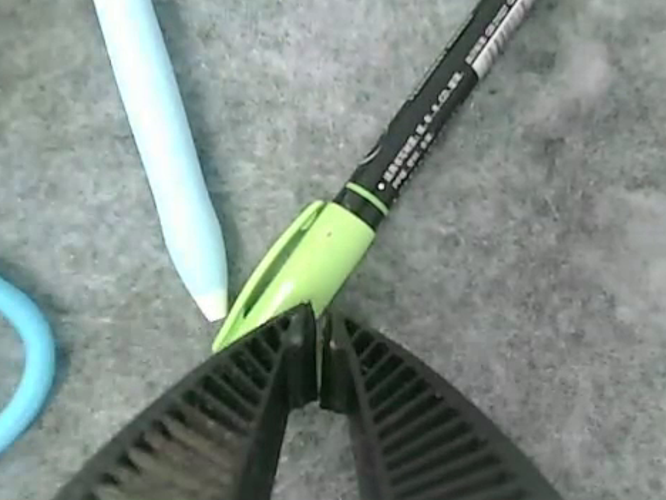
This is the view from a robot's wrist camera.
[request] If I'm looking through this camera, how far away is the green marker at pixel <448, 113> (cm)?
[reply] 13.3 cm
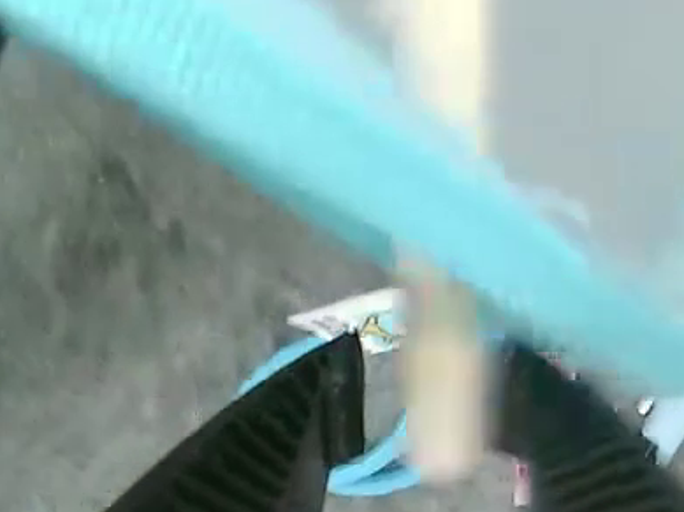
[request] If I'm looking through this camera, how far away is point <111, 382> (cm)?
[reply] 22.1 cm
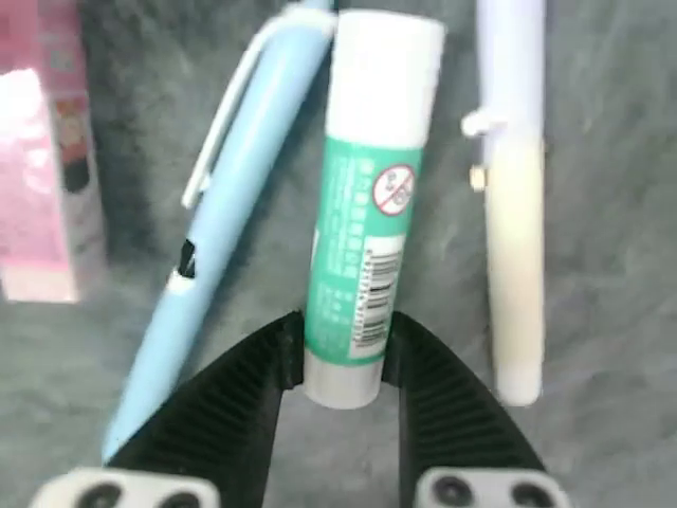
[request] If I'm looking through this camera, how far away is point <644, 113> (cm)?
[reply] 10.9 cm
